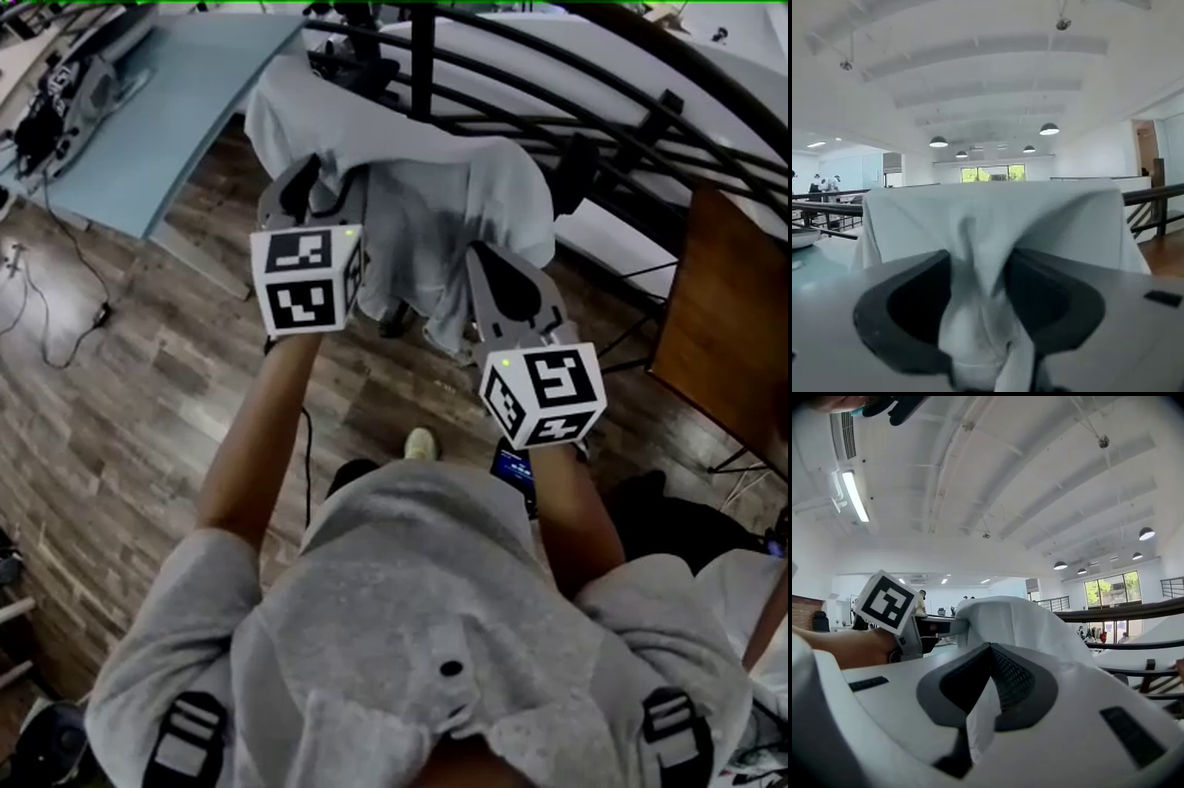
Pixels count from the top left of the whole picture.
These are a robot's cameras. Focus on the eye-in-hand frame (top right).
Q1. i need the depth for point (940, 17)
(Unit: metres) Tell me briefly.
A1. Somewhere near 1.66 metres.

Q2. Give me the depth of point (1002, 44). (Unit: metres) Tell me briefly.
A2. That's 2.45 metres.

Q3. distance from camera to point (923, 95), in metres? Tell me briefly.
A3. I'd say 4.01 metres.

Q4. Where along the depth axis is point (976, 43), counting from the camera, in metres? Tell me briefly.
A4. It's roughly 2.39 metres from the lens.

